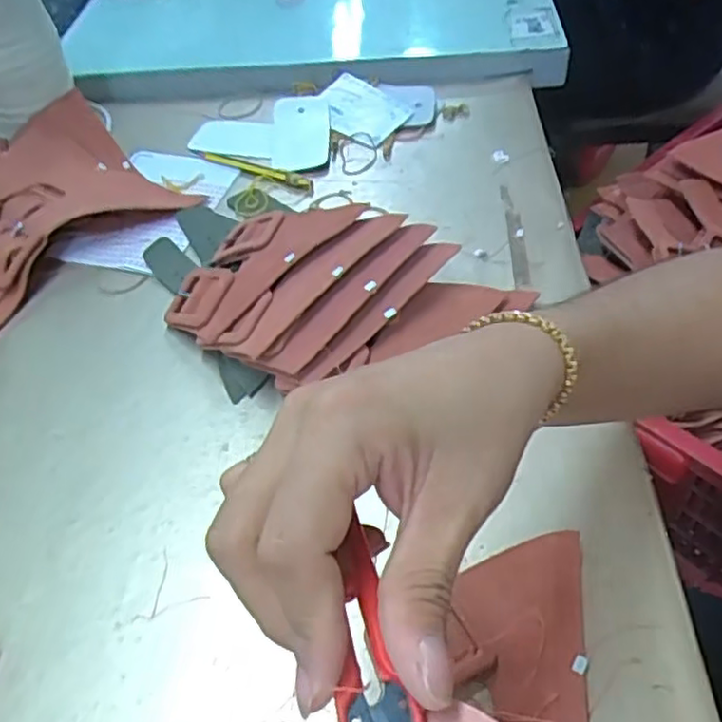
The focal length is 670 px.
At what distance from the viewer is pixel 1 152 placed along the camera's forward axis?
59.4 centimetres

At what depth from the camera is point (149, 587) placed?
35.6cm

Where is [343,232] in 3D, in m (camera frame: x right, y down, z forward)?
(-0.012, -0.087, 0.453)

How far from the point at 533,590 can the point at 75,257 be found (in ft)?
1.37

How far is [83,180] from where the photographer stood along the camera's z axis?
0.57 meters

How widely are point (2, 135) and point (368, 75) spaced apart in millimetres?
338

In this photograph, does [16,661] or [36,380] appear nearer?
[16,661]

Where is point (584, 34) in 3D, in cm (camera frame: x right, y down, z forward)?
(27.3, -39.8, 81.9)

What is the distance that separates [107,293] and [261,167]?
17.6 cm

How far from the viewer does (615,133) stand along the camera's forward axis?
998 mm

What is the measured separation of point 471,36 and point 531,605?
2.226 feet

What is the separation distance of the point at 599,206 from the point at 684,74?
12.10 inches

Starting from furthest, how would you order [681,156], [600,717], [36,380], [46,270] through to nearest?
[681,156] → [46,270] → [36,380] → [600,717]

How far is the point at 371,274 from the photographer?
433 millimetres

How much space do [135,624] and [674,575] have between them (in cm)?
27.4

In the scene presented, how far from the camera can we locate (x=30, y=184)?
1.864 ft

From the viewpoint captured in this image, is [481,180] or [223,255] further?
[481,180]

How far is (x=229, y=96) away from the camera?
2.212ft

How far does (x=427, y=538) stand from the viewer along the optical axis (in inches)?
7.33

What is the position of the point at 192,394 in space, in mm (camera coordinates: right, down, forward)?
(-109, 22, 435)

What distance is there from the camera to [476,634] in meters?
0.32

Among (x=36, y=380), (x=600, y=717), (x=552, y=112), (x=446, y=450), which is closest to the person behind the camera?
(x=446, y=450)

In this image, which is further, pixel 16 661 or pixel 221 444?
pixel 221 444
